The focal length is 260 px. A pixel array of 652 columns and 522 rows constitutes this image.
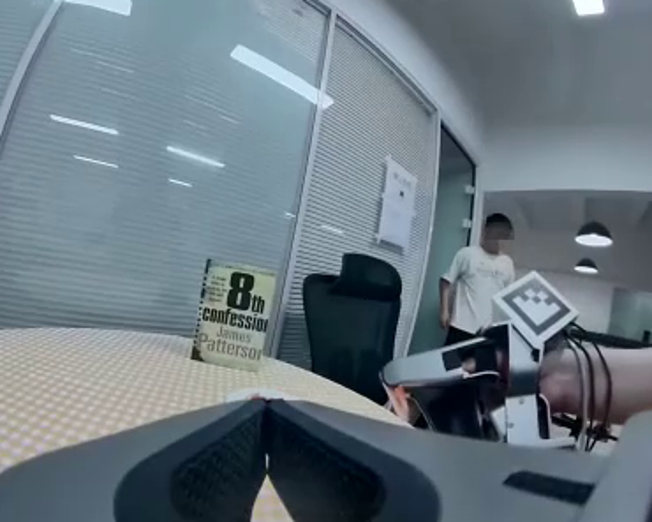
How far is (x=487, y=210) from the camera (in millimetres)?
2729

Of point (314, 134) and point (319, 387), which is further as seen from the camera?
point (314, 134)

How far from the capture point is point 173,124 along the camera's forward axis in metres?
0.72

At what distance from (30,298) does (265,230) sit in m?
0.83

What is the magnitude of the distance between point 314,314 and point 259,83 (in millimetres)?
930

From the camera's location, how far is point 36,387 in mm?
229

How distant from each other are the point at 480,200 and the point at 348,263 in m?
2.21

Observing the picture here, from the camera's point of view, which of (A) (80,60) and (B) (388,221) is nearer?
(A) (80,60)

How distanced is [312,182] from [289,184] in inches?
4.75

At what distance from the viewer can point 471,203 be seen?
2591mm

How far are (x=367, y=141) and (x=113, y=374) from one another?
1.46 meters

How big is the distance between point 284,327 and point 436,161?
1.60 m

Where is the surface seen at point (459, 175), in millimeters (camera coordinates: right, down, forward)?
(1327, -828, 2558)

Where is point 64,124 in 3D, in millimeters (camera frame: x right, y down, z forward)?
(-726, -423, 483)

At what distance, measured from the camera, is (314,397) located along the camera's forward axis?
53.5cm

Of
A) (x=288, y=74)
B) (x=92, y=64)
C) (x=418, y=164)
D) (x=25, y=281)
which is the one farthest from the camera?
(x=418, y=164)

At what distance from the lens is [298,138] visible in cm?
107.2

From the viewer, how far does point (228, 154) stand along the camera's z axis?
2.830 ft

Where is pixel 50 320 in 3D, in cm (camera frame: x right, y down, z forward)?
(-78.5, 17.2, 49.4)

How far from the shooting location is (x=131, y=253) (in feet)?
2.18

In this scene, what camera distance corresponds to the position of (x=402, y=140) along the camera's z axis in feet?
5.29

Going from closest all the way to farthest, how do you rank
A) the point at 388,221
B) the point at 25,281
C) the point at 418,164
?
the point at 25,281 → the point at 388,221 → the point at 418,164

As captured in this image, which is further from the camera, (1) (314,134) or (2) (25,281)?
(1) (314,134)
